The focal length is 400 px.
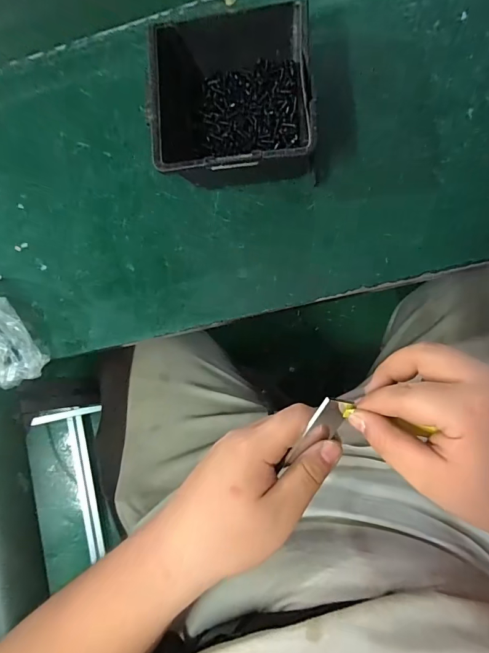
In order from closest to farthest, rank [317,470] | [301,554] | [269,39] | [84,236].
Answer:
[317,470], [301,554], [269,39], [84,236]

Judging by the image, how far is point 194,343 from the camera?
56.2 cm

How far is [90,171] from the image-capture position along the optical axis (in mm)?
383

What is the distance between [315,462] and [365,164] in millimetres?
244

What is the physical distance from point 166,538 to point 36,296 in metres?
0.253

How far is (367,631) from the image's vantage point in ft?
0.704

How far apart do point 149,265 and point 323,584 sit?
287mm

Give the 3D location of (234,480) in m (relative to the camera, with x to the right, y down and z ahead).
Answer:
(-0.006, 0.092, 0.229)

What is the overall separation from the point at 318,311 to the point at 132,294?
0.757 meters

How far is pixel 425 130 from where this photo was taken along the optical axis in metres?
0.327

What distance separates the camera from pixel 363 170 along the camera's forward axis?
33.2cm

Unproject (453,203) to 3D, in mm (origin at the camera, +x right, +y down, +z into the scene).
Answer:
(167, -96, 312)

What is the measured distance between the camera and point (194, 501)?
235mm

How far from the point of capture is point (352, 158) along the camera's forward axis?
1.102 ft

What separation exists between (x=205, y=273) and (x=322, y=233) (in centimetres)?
10.5

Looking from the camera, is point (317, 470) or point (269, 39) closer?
point (317, 470)

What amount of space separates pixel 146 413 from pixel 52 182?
10.40 inches

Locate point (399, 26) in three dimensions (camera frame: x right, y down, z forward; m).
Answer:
(0.131, -0.249, 0.344)

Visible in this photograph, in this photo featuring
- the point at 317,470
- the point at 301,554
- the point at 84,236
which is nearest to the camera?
the point at 317,470

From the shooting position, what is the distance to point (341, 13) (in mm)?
355

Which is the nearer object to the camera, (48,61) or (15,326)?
(15,326)

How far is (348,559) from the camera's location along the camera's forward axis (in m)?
0.262

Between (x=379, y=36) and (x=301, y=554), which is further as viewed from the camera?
(x=379, y=36)
